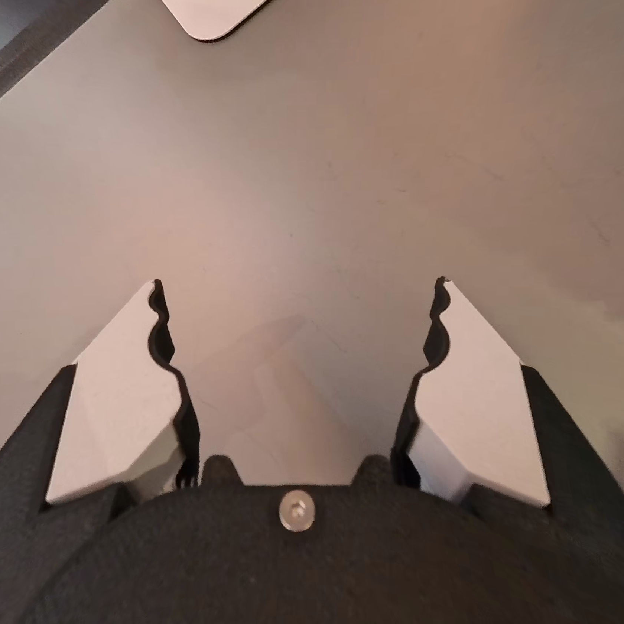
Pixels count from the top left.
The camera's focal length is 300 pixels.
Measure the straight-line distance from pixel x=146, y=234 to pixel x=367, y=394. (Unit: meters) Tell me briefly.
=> As the crow flies, pixel x=146, y=234 to pixel x=367, y=394 is 0.21 m.
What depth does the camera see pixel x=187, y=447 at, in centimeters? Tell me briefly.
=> The distance between the lens and pixel x=187, y=447 is 7 cm.
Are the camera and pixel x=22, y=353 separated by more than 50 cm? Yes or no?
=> no
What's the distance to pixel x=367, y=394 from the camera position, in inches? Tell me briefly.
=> The distance from the camera to pixel x=367, y=394 is 8 in.
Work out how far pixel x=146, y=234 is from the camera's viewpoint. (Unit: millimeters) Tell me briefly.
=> Relative to the camera, pixel x=146, y=234 sits at a depth of 240 mm.
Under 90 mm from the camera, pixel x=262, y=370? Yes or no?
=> no
